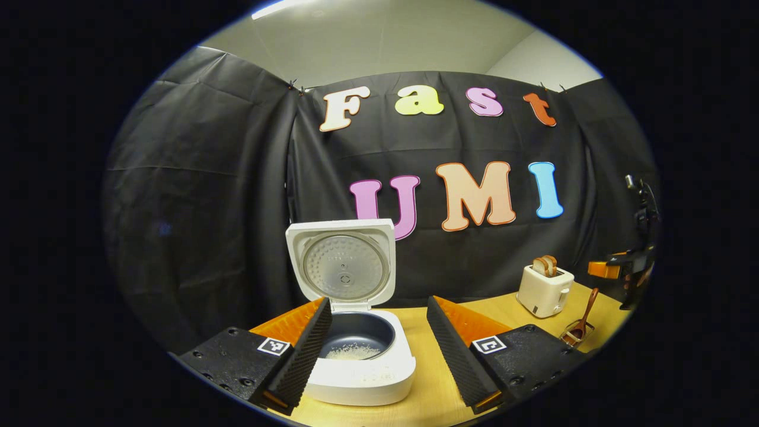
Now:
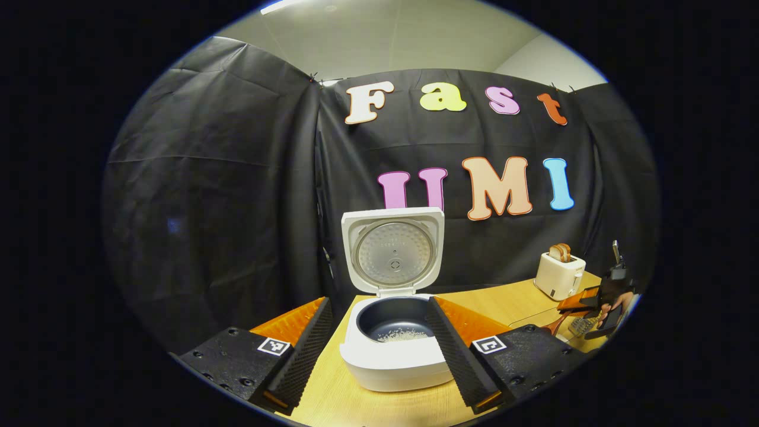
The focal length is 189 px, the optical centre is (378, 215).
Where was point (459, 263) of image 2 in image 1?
[436, 275]
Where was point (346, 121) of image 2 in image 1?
[321, 128]
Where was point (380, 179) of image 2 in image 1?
[352, 188]
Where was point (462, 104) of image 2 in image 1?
[439, 107]
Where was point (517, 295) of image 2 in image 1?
[497, 310]
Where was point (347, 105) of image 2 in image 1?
[323, 112]
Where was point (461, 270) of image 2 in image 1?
[438, 283]
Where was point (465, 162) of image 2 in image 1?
[439, 169]
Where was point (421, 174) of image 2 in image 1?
[392, 182]
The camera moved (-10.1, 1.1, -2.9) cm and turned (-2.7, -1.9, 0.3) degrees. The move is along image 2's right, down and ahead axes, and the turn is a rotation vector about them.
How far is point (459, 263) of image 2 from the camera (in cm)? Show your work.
Match in image 1: (436, 275)
Lens distortion: too large to triangulate
Depth ≈ 75.5 cm
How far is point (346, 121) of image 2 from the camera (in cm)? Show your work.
Match in image 1: (321, 128)
Lens distortion: too large to triangulate
Depth ≈ 86.3 cm
